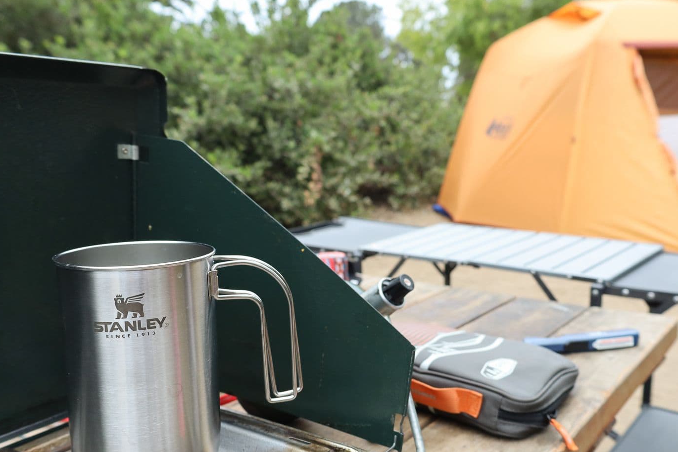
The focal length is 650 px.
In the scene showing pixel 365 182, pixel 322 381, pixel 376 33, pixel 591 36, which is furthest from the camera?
pixel 376 33

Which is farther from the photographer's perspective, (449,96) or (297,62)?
(449,96)

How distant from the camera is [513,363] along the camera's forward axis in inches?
40.2

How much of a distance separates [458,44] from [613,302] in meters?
6.75

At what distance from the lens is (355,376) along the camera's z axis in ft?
2.66

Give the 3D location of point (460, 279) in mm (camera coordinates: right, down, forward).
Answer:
(901, 397, 4735)

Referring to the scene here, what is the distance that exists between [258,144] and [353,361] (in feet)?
15.1

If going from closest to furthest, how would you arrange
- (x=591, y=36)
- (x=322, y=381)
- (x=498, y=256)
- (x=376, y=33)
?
(x=322, y=381)
(x=498, y=256)
(x=591, y=36)
(x=376, y=33)

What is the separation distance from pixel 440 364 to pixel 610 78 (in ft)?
15.6

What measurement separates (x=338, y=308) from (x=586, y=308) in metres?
1.00

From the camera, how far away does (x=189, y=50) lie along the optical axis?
5.35m

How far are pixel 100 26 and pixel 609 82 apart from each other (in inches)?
163

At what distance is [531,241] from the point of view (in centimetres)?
241

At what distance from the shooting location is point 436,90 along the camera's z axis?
769 centimetres

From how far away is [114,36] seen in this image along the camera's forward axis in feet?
17.9

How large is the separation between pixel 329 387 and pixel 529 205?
4.90 metres

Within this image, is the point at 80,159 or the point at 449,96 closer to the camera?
the point at 80,159

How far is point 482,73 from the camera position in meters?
6.29

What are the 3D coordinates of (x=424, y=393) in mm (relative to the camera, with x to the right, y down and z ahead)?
(136, 265, 1008)

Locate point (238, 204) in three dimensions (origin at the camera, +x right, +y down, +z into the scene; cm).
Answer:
(-12, -3, 81)

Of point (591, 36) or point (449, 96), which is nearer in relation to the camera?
point (591, 36)

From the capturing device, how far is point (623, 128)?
199 inches

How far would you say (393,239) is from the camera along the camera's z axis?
98.8 inches
